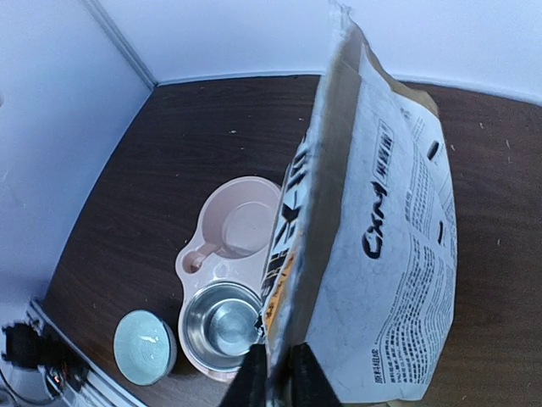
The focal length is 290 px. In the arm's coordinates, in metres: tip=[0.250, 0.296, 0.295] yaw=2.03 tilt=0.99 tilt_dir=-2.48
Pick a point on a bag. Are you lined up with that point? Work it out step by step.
Bag: at (389, 237)
Where the gripper would land if it went straight down: (279, 355)
Error right in the picture ~ 0.049 m
Error up in the picture ~ 0.056 m
Picture right, in the arm's axes = (cos(yaw), sin(yaw)) = (cos(2.03), sin(2.03)) = (-0.443, 0.896)
Picture up, in the arm's axes = (-sin(yaw), cos(yaw)) = (-0.896, -0.443)
Move = error right * picture right + error up * picture up = 0.049 * (-0.443, 0.896) + 0.056 * (-0.896, -0.443) = (-0.072, 0.019) m
New position = tip + move = (0.250, 0.296) + (-0.072, 0.019) = (0.178, 0.315) m
Length of the move = sqrt((-0.072)**2 + 0.019**2) = 0.074 m
Lined up (within 0.02 m)? 0.074 >= 0.02, so no
